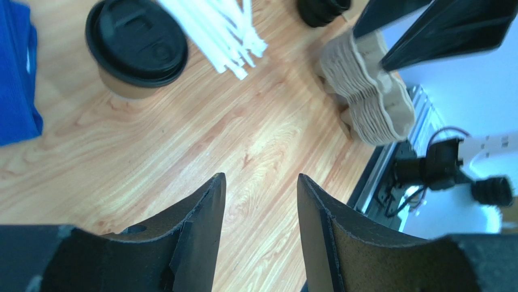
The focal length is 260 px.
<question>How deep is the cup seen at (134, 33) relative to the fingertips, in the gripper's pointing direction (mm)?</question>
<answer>approx. 143 mm</answer>
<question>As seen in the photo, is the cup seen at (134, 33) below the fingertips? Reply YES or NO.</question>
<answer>NO</answer>
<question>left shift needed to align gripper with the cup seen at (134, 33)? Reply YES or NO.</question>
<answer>YES</answer>
